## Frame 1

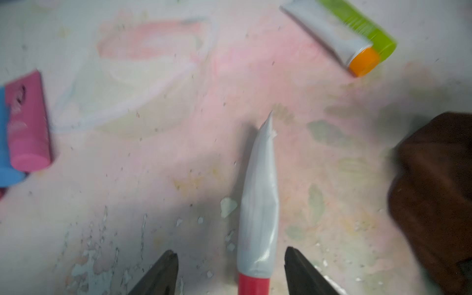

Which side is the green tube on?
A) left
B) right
B)

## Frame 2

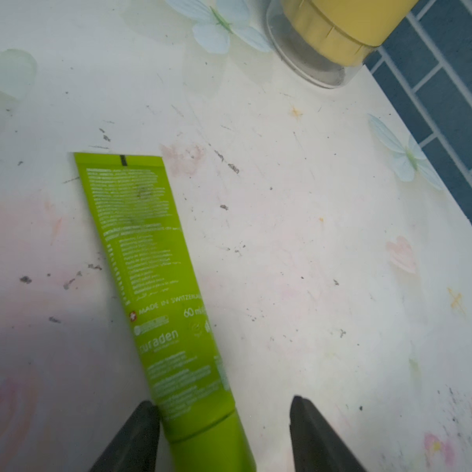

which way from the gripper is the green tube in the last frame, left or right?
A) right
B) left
B)

